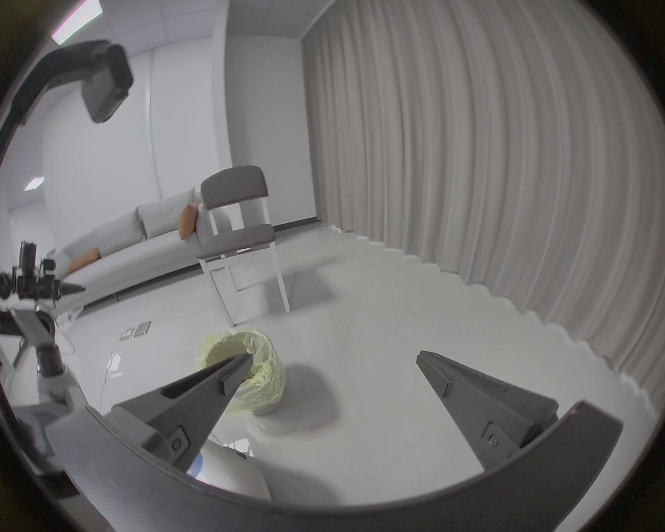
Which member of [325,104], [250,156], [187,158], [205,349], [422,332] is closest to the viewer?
[205,349]

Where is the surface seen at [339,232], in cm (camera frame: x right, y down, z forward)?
(9.9, -42.3, 219.4)

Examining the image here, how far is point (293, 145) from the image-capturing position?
211.9 centimetres

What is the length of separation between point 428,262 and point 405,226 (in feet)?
1.106

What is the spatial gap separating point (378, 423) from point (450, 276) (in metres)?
1.047

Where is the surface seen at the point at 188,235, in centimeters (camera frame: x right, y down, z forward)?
(-120.1, -26.0, 124.7)

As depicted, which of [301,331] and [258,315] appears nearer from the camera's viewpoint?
[301,331]

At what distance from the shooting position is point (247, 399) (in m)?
0.363

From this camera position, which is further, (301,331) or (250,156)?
(250,156)

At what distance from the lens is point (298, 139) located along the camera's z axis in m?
2.106

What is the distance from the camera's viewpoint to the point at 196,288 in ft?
4.095

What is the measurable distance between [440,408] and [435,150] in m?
1.351

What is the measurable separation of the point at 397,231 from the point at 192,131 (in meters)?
2.399

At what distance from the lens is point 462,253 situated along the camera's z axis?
1.009 meters

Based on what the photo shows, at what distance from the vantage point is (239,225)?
1.556 meters

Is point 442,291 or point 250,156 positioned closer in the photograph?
point 442,291

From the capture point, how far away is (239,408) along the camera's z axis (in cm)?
37.9

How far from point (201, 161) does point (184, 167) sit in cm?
20.9

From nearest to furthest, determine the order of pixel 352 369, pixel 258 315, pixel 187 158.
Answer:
pixel 352 369 → pixel 258 315 → pixel 187 158

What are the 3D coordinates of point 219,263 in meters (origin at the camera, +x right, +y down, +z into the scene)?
(-0.509, -0.013, 0.730)

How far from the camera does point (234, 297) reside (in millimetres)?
1121

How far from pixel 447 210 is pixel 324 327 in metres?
1.055

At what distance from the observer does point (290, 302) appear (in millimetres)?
1043
